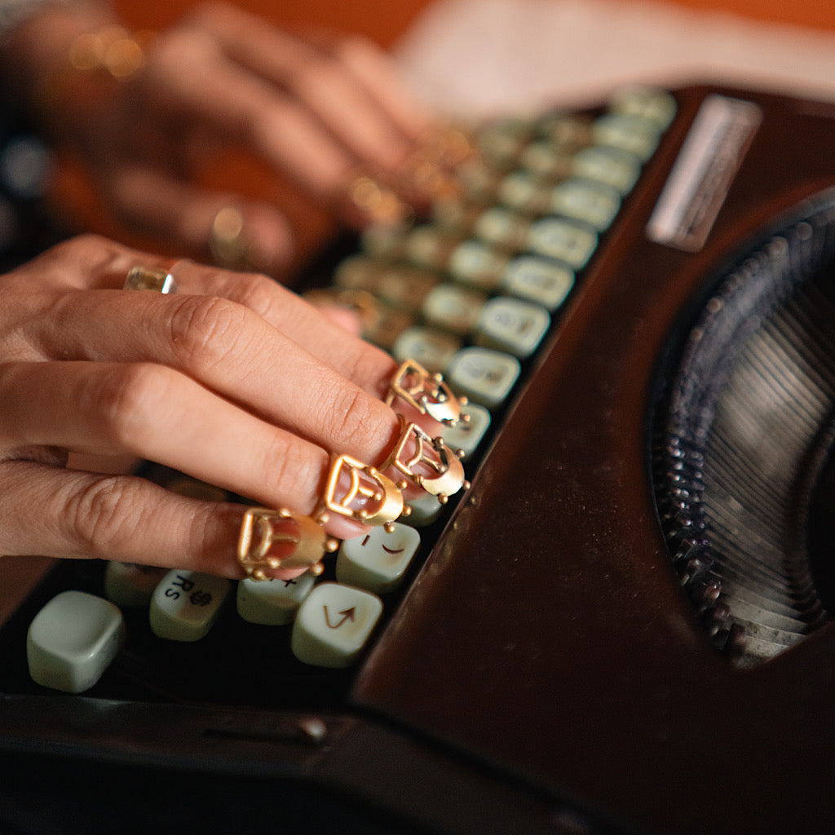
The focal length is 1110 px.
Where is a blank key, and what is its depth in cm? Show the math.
Pixel: (73, 641)
Endpoints: (39, 684), (106, 600)
Span in the image = sqrt((106 - 39)^2 + (684 - 600)^2) = 107 px
Physical span: about 1.5 cm
Depth = focal length * physical span / span in the image = 1110 * 1.5 / 107 = 15.6 cm
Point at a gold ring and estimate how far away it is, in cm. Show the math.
Pixel: (280, 542)
Endpoints: (238, 541), (338, 545)
Span in the image = sqrt((338 - 238)^2 + (545 - 541)^2) = 100 px
Physical span: about 1.4 cm
Depth = focal length * physical span / span in the image = 1110 * 1.4 / 100 = 15.5 cm
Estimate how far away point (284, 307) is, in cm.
18.4
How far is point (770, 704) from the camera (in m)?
0.144
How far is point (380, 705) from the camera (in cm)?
14.6
